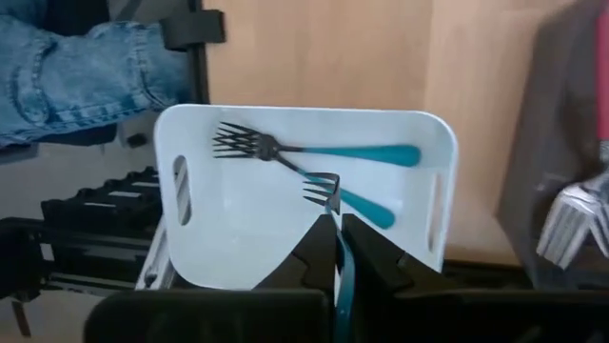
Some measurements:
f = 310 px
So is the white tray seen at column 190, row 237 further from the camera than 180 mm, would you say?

Yes

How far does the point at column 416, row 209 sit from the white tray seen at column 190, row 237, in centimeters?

Approx. 18.5 cm

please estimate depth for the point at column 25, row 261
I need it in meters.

Approx. 0.345 m

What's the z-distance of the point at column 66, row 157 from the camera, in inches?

Approx. 40.4 in

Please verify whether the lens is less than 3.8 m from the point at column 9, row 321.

Yes

